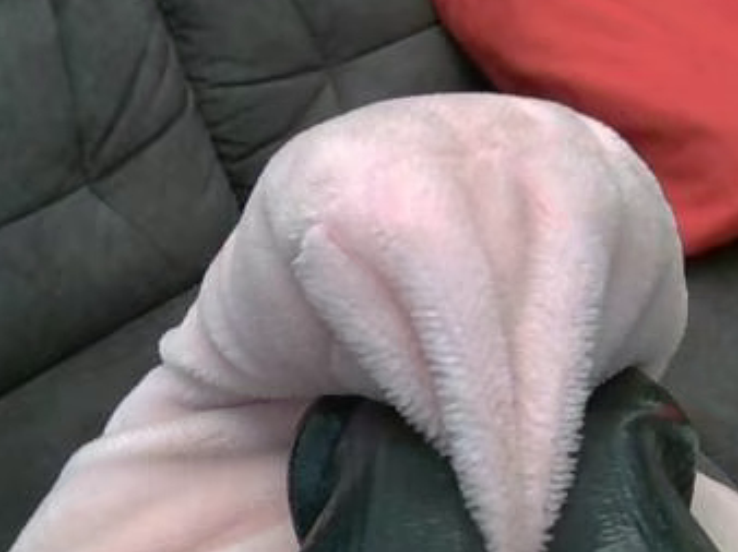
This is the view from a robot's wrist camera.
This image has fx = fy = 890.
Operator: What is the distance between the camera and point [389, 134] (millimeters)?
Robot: 86 millimeters.
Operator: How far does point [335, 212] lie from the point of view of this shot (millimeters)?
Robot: 77 millimeters.
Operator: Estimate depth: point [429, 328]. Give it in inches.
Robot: 2.7 inches.
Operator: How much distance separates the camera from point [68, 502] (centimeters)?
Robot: 11.6 centimeters.
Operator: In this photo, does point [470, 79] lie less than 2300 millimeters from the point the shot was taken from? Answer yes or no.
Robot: Yes.
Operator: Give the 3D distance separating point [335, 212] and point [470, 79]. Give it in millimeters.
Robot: 965 millimeters.
